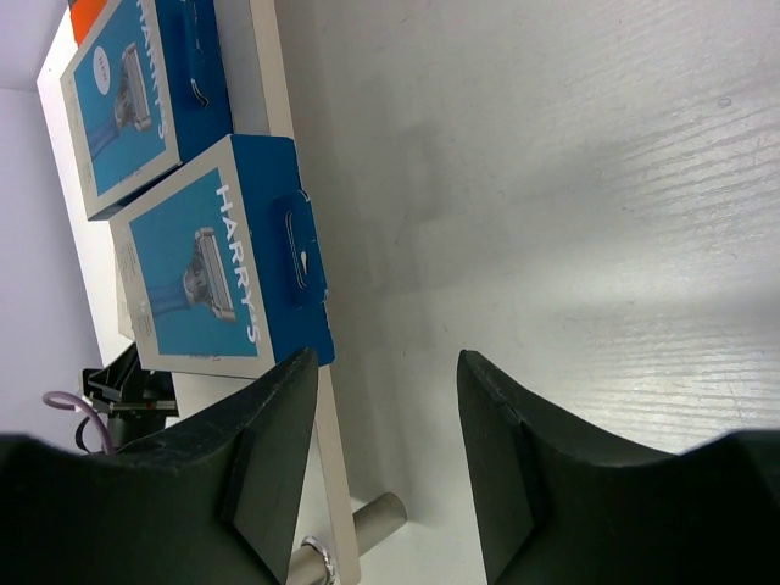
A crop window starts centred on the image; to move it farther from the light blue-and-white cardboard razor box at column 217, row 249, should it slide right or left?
right
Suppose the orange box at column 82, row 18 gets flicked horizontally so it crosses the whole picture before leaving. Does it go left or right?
right
